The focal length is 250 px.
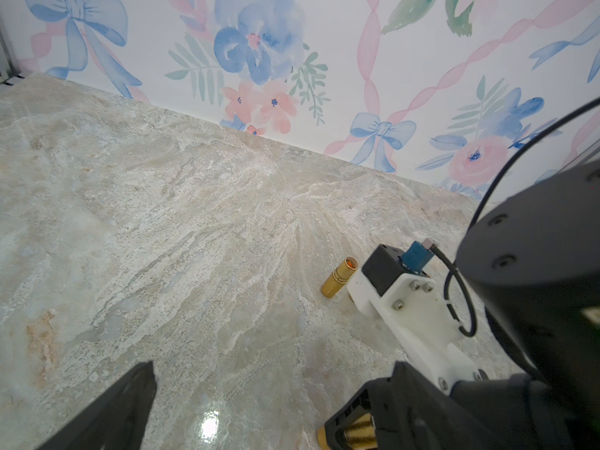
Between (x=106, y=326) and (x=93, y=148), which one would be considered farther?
(x=93, y=148)

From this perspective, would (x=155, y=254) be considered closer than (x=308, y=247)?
Yes

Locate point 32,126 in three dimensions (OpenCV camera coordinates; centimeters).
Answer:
(-35.8, -12.4, 30.3)

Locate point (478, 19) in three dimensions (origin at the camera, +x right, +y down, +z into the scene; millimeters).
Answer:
(292, -318, 454)

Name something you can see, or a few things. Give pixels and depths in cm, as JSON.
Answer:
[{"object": "open tube", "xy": [339, 276], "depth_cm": 29.0}]

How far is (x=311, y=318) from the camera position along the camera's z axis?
0.287 meters

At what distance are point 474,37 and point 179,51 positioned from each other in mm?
504

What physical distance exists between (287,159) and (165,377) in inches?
14.98

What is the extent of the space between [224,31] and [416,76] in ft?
1.162

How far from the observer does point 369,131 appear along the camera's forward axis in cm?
56.4

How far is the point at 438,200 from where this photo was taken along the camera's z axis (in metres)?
0.615

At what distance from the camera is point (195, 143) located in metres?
0.411

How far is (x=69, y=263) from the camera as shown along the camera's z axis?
0.221 meters

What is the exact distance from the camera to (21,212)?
231 millimetres

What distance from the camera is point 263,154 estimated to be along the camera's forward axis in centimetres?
46.5

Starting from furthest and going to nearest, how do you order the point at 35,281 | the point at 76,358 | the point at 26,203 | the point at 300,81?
the point at 300,81, the point at 26,203, the point at 35,281, the point at 76,358

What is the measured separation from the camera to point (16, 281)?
0.194 meters

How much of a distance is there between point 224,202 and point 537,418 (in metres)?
0.329
